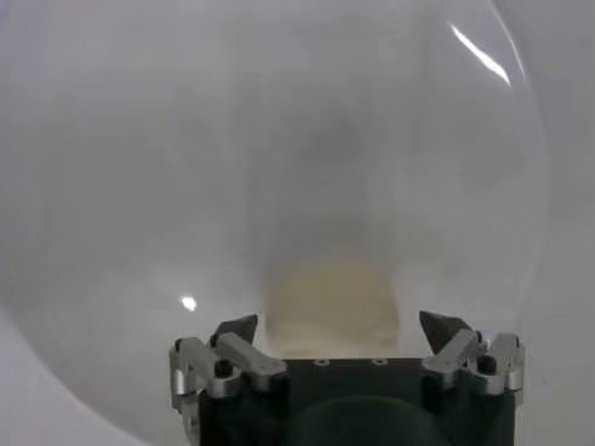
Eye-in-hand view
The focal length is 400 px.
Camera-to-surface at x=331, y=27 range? It's 23.1 centimeters away.
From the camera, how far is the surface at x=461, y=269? The surface at x=461, y=269 sits about 25.9 centimeters away.
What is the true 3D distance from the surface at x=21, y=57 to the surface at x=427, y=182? Estimated: 23.4 centimeters.
